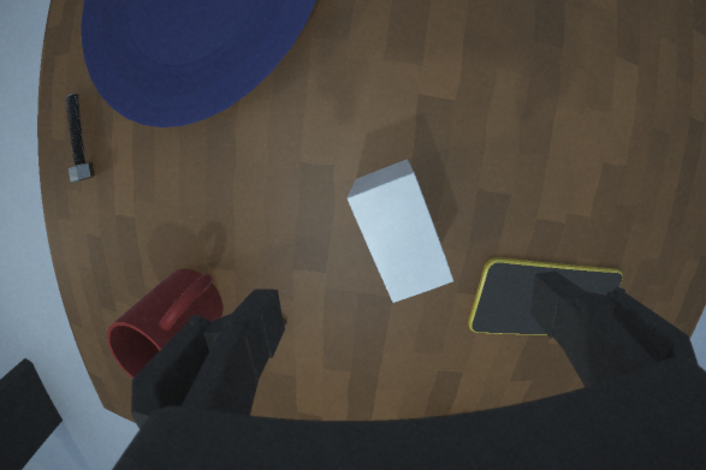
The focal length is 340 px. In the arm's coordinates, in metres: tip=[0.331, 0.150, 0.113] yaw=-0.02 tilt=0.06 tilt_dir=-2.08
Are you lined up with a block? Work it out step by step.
Block: at (399, 231)
Where the gripper would land: (401, 238)
Gap right in the image ≈ -0.001 m
Gap up in the image ≈ 0.005 m
Image right, in the arm's axes = (cos(yaw), sin(yaw)) = (cos(-0.02), sin(-0.02)) = (1.000, -0.020)
Image up, in the arm's axes = (-sin(yaw), cos(yaw)) = (0.020, 1.000)
Move = gap right * image right + gap up * image up = -0.001 * (1.000, -0.020) + 0.005 * (0.020, 1.000) = (-0.001, 0.005) m
Target = tip + move = (0.331, 0.150) + (-0.001, 0.005) = (0.330, 0.155) m
Length of the move = sqrt((-0.001)^2 + 0.005^2) = 0.005 m
Lined up (within 0.02 m)? 0.005 < 0.02, so yes
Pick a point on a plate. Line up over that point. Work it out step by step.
Plate: at (197, 7)
Where the gripper would land: (401, 238)
Gap right in the image ≈ -0.158 m
Gap up in the image ≈ 0.182 m
Image right, in the arm's axes = (cos(yaw), sin(yaw)) = (cos(-0.02), sin(-0.02)) = (1.000, -0.020)
Image up, in the arm's axes = (-sin(yaw), cos(yaw)) = (0.020, 1.000)
Move = gap right * image right + gap up * image up = -0.158 * (1.000, -0.020) + 0.182 * (0.020, 1.000) = (-0.154, 0.185) m
Target = tip + move = (0.331, 0.150) + (-0.154, 0.185) = (0.177, 0.335) m
Length of the move = sqrt((-0.154)^2 + 0.185^2) = 0.241 m
Lined up already (within 0.02 m)? 0.241 >= 0.02, so no
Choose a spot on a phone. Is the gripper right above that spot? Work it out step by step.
Phone: at (514, 292)
Where the gripper would land: (401, 238)
Gap right in the image ≈ 0.100 m
Gap up in the image ≈ -0.078 m
Image right, in the arm's axes = (cos(yaw), sin(yaw)) = (cos(-0.02), sin(-0.02)) = (1.000, -0.020)
Image up, in the arm's axes = (-sin(yaw), cos(yaw)) = (0.020, 1.000)
Move = gap right * image right + gap up * image up = 0.100 * (1.000, -0.020) + (-0.078) * (0.020, 1.000) = (0.098, -0.080) m
Target = tip + move = (0.331, 0.150) + (0.098, -0.080) = (0.429, 0.070) m
Length of the move = sqrt(0.098^2 + (-0.080)^2) = 0.127 m
Lined up (within 0.02 m)? 0.127 >= 0.02, so no
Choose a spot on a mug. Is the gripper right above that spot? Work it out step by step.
Mug: at (152, 313)
Where the gripper would land: (401, 238)
Gap right in the image ≈ -0.190 m
Gap up in the image ≈ -0.052 m
Image right, in the arm's axes = (cos(yaw), sin(yaw)) = (cos(-0.02), sin(-0.02)) = (1.000, -0.020)
Image up, in the arm's axes = (-sin(yaw), cos(yaw)) = (0.020, 1.000)
Move = gap right * image right + gap up * image up = -0.190 * (1.000, -0.020) + (-0.052) * (0.020, 1.000) = (-0.191, -0.048) m
Target = tip + move = (0.331, 0.150) + (-0.191, -0.048) = (0.140, 0.102) m
Length of the move = sqrt((-0.191)^2 + (-0.048)^2) = 0.197 m
Lined up (within 0.02 m)? 0.197 >= 0.02, so no
